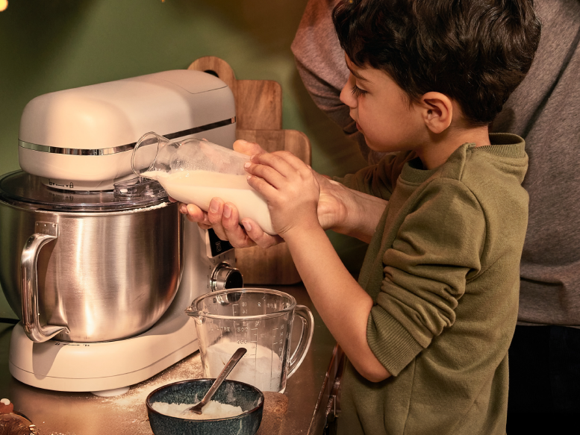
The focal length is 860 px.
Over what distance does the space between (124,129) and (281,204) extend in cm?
25

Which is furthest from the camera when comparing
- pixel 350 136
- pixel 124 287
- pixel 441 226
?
pixel 350 136

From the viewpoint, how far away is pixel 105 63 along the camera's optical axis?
5.24 feet

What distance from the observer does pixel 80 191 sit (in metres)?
1.06

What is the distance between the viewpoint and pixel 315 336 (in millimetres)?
1325

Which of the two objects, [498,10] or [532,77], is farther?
[532,77]

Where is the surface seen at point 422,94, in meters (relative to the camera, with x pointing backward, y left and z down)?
(-0.90, -0.14, -0.13)

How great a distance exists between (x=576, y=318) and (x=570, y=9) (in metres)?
0.40

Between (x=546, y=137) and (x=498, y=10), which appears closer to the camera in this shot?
(x=498, y=10)

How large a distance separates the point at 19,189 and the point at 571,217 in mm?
722

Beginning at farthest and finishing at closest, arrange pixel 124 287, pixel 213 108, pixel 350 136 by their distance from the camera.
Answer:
pixel 350 136 → pixel 213 108 → pixel 124 287

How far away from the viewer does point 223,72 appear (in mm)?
1545

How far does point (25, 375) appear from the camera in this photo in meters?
1.11

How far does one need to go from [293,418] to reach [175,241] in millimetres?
270

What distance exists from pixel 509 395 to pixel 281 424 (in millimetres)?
372

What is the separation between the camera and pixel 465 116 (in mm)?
926

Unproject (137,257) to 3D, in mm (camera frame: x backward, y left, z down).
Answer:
(-1060, 188, 50)

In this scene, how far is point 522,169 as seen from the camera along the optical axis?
0.91m

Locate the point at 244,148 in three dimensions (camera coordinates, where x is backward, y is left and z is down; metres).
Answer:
(-1.02, 0.05, -0.08)

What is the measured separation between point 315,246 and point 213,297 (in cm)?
21

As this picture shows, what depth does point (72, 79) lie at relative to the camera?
161 centimetres

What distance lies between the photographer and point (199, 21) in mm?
1554

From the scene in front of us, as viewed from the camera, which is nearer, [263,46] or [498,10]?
[498,10]
